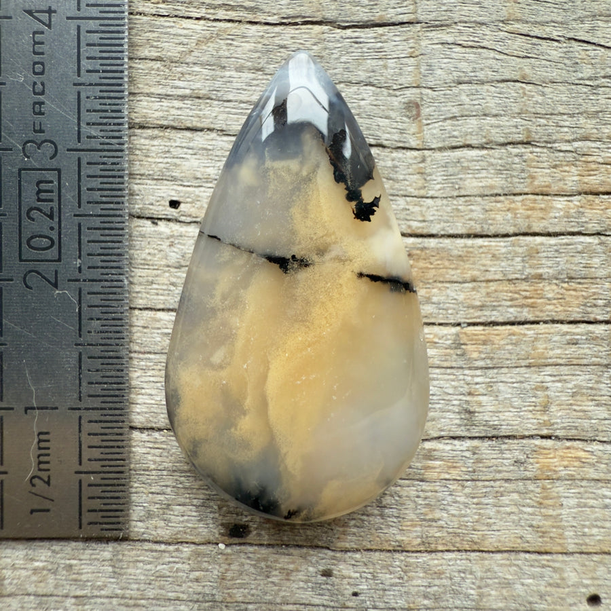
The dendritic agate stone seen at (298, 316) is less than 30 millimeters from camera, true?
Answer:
no
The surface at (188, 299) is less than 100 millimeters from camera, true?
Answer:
yes
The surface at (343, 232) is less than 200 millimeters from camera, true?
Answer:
yes
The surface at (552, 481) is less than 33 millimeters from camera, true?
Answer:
no
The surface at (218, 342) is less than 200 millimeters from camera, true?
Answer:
yes
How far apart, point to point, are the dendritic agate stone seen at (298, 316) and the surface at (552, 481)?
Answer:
0.028 meters
